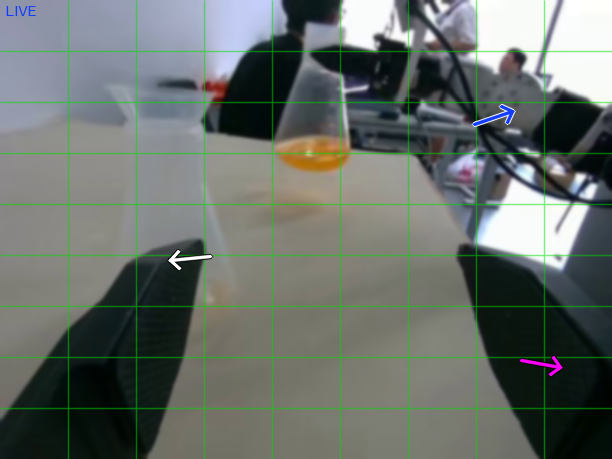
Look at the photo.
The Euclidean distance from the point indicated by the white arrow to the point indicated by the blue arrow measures 419mm.
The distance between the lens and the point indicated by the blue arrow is 392mm.
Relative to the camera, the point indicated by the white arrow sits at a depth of 79mm.
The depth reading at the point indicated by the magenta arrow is 62mm.
